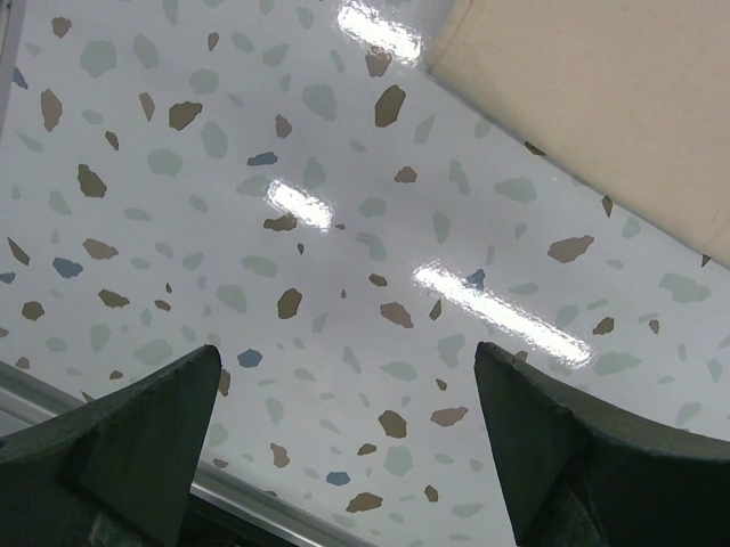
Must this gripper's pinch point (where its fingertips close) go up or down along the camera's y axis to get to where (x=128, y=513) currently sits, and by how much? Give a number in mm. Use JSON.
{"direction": "down", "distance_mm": 24}

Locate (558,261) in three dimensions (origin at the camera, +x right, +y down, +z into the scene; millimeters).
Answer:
(96, -8, 230)

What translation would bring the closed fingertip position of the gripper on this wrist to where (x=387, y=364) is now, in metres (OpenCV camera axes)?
(0.017, 0.026, 0.111)

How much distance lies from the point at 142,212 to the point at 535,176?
21.1 cm

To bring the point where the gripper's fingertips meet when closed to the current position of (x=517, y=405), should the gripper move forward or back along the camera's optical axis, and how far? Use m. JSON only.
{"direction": "back", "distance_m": 0.040}

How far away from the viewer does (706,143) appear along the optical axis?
20.4 centimetres

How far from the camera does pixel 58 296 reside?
270mm

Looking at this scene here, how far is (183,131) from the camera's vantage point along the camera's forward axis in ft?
0.755

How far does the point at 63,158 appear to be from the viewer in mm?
242

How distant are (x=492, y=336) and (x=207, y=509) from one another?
0.229 m

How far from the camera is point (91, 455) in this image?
7.8 centimetres

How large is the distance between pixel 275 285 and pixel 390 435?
0.117 m

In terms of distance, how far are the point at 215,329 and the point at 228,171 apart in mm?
95

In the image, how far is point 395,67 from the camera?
21.0cm

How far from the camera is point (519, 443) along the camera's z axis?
10.7cm

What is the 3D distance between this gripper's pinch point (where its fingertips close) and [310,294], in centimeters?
10.7

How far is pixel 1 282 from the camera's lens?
0.888 ft

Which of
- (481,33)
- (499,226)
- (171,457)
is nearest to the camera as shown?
(171,457)

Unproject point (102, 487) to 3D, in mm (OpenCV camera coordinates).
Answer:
(-50, 39, 81)

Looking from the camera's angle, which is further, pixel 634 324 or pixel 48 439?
pixel 634 324

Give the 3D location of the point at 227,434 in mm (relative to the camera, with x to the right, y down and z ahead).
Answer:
(-95, 103, 289)

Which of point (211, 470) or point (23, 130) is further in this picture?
point (211, 470)

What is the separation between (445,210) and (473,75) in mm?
64

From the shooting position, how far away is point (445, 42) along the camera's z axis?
0.204 metres

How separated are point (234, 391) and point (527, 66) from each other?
243mm

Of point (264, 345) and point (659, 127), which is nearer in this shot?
point (659, 127)

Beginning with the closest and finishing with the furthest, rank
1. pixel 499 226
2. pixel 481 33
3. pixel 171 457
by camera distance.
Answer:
pixel 171 457
pixel 481 33
pixel 499 226
